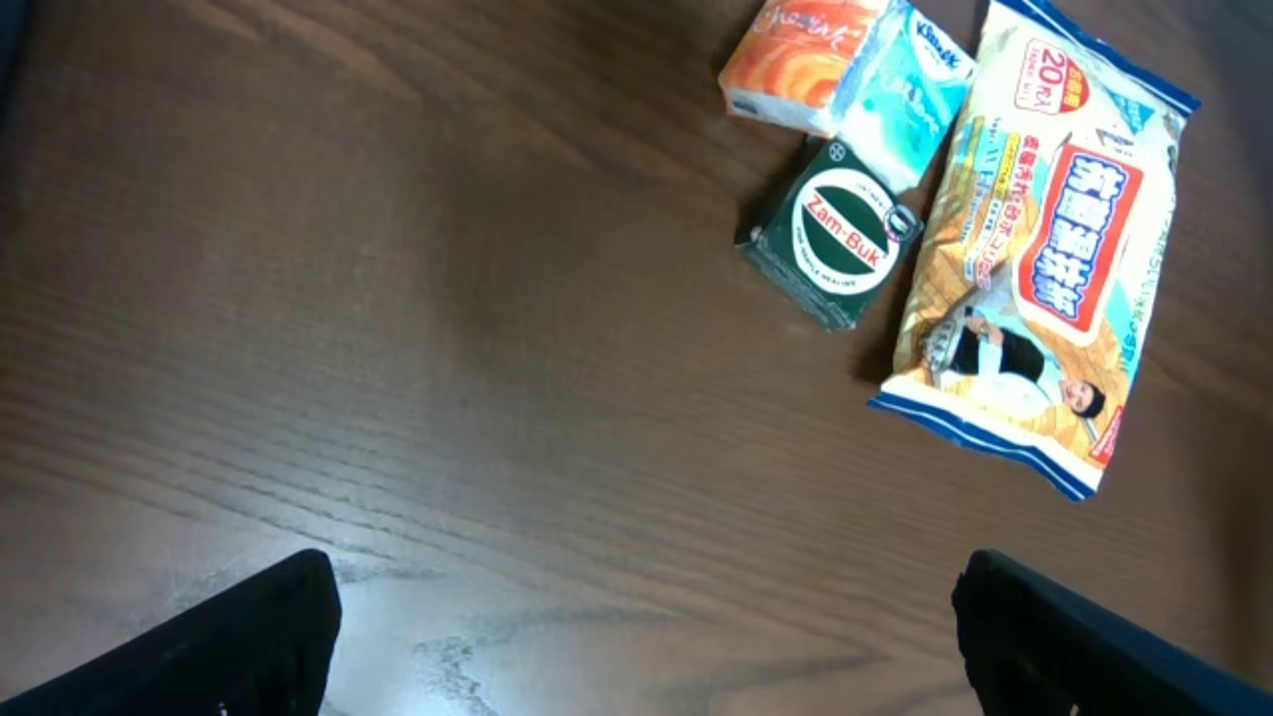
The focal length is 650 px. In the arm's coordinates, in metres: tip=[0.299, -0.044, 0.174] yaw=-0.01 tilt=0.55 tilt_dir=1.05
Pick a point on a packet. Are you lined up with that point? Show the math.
Packet: at (1045, 241)
Where the gripper would land: (509, 446)
Gap right in the picture: about 0.241 m
Gap up in the picture: about 0.095 m
Picture right, in the arm's axes = (cos(yaw), sin(yaw)) = (cos(-0.01), sin(-0.01)) = (1.000, -0.010)
Picture up, in the arm's axes = (-sin(yaw), cos(yaw)) = (0.010, 1.000)
Move = gap right * picture right + gap up * picture up = 0.241 * (1.000, -0.010) + 0.095 * (0.010, 1.000) = (0.242, 0.093) m
Goal = tip + move = (0.299, -0.044) + (0.242, 0.093) = (0.541, 0.049) m
Length of the move = sqrt(0.242^2 + 0.093^2) = 0.259 m
Lined up (within 0.02 m)? 0.259 >= 0.02, so no
